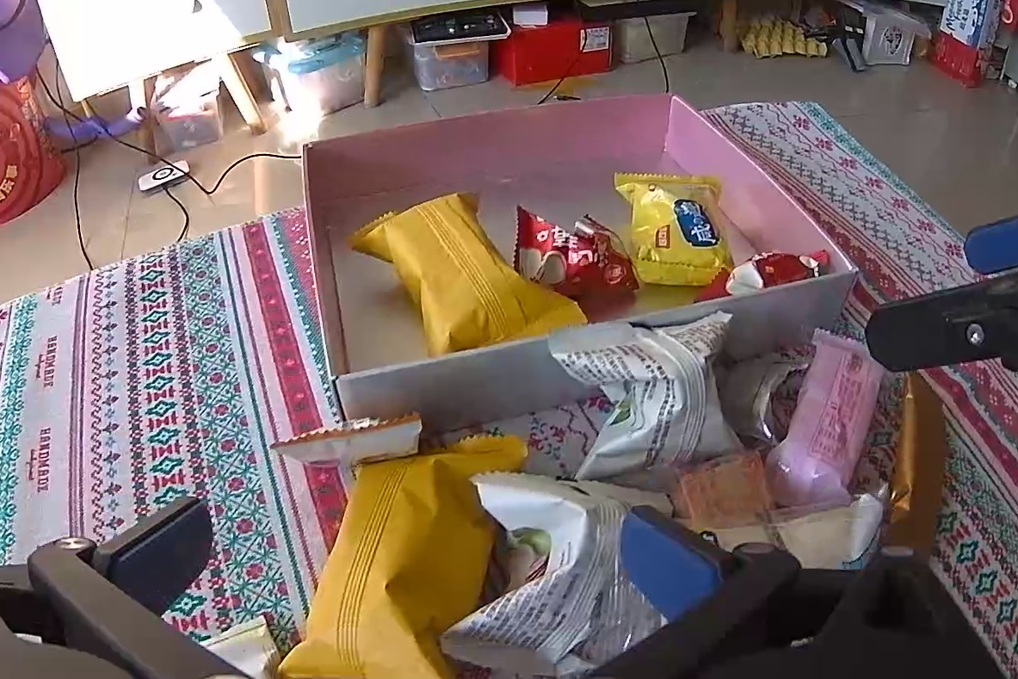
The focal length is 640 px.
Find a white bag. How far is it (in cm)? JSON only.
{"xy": [566, 597], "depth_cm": 18.1}
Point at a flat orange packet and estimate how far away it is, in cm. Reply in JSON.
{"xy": [351, 438], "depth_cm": 21.5}
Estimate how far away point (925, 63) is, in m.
1.360
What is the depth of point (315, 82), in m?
1.151
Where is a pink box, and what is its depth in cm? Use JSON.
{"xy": [489, 150], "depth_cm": 39.6}
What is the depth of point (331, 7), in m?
1.005
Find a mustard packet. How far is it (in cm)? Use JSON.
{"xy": [398, 571], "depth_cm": 19.1}
